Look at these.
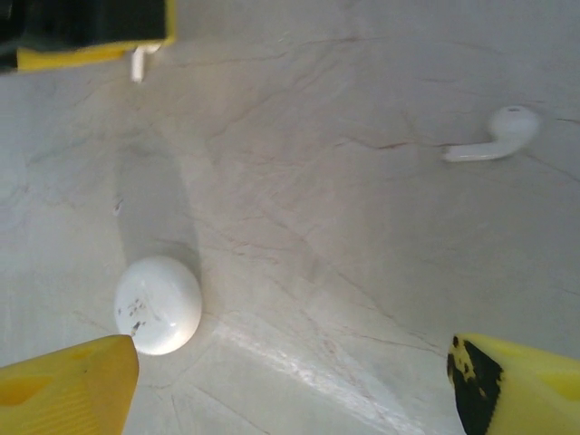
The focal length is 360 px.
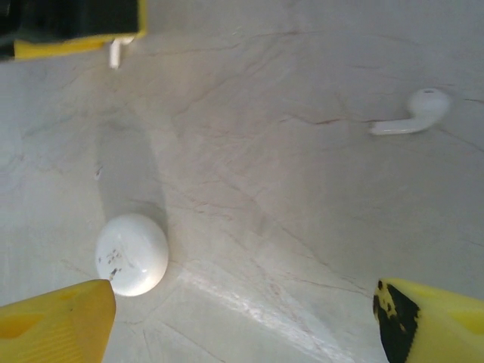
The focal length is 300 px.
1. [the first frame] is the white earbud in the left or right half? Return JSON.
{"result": "right"}
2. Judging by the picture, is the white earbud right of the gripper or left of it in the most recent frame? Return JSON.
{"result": "right"}
